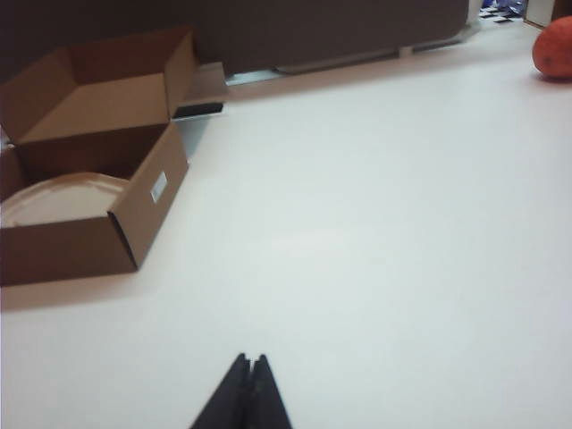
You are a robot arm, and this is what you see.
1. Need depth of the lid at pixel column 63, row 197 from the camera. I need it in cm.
approx. 46.1 cm
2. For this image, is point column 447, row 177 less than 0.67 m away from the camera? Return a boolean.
true
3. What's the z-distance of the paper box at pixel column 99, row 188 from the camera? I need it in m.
approx. 0.463 m
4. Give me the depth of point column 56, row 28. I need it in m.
approx. 0.665 m
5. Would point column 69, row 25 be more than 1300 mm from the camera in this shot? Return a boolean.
false
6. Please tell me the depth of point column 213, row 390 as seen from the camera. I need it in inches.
approx. 9.5 in
